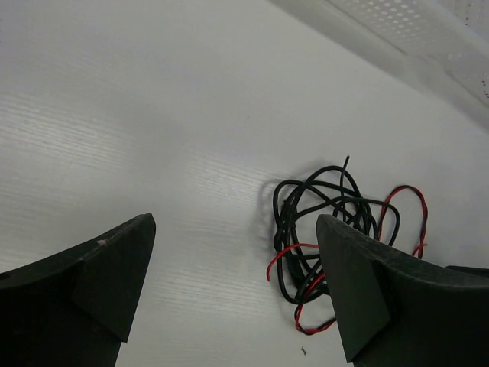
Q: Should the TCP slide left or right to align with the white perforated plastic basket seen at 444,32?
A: right
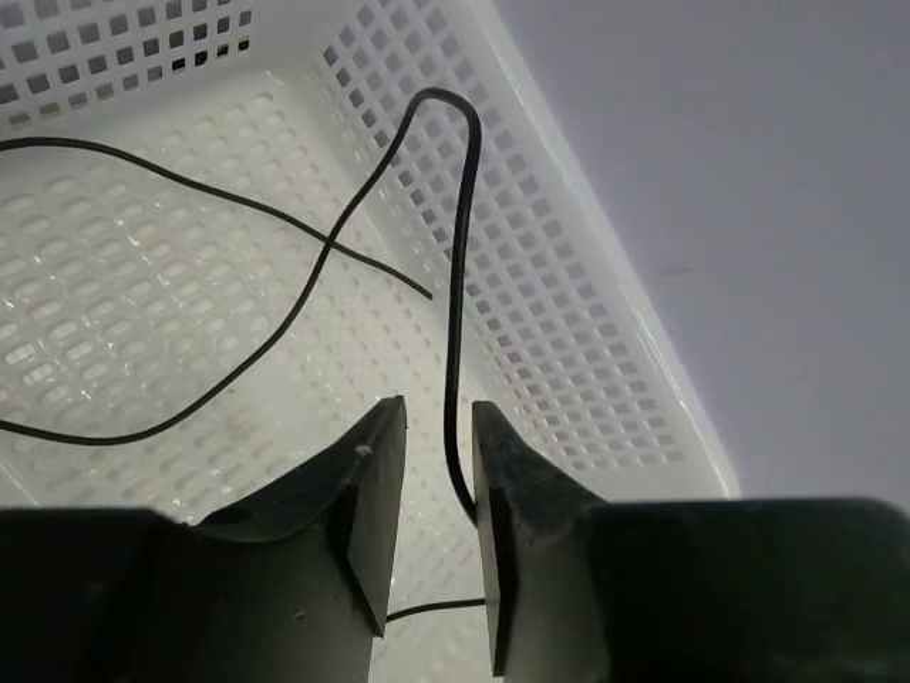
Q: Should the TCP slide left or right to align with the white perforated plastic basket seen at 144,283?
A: left
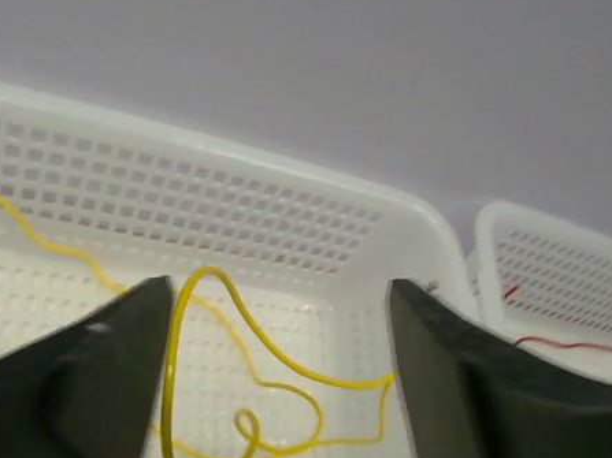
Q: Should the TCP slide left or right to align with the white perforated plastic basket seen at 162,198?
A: left
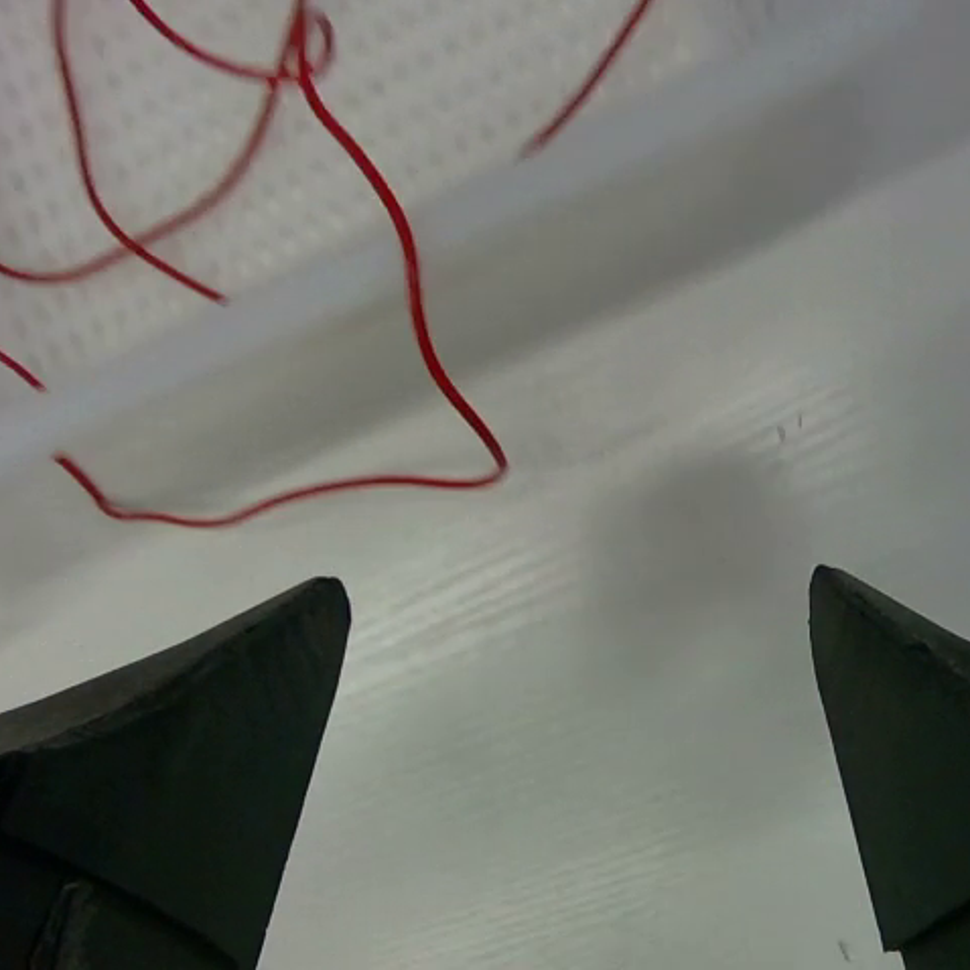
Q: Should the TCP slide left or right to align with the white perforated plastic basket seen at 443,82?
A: left
